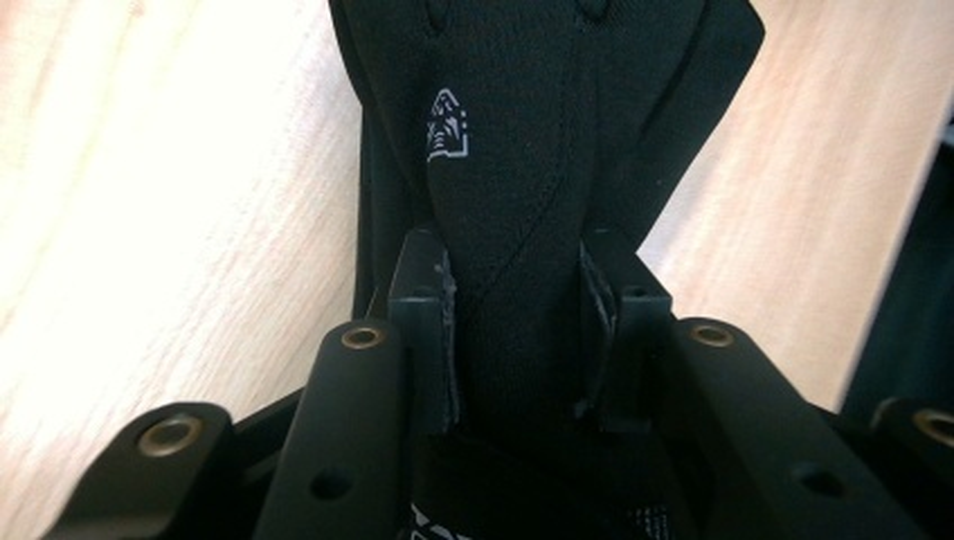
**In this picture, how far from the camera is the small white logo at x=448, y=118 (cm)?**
8.6 cm

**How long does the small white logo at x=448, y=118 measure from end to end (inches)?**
0.5 in

